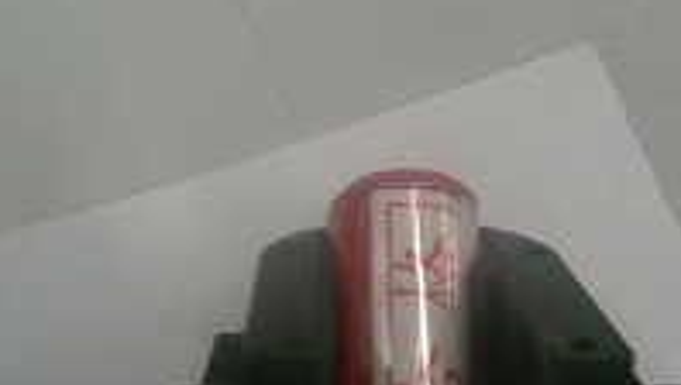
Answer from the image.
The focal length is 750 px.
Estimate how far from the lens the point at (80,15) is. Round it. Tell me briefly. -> 0.15 m from the camera.
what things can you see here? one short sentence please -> a red and clear cylinder with red characters on it, held between two dark gripper fingers, over a white sheet of paper on a grey surface.
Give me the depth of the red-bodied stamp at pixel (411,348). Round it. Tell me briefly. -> That's 0.09 m.
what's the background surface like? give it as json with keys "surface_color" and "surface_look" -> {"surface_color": "light grey", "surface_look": "plain and flat, with a thin line running across it"}
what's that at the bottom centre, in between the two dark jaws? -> a shiny cylinder, maybe a stamp
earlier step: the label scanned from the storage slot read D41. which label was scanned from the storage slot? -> D41
